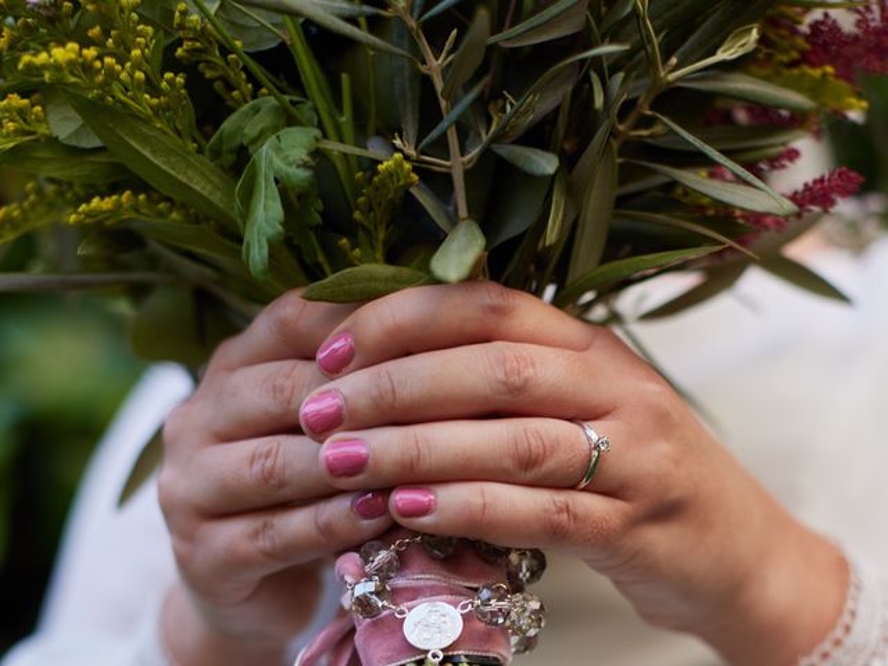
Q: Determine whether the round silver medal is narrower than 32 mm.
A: yep
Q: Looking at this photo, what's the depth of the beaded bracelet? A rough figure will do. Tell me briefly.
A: It's 468 mm away.
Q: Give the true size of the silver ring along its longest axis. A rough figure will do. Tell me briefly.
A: It comes to about 18 mm.
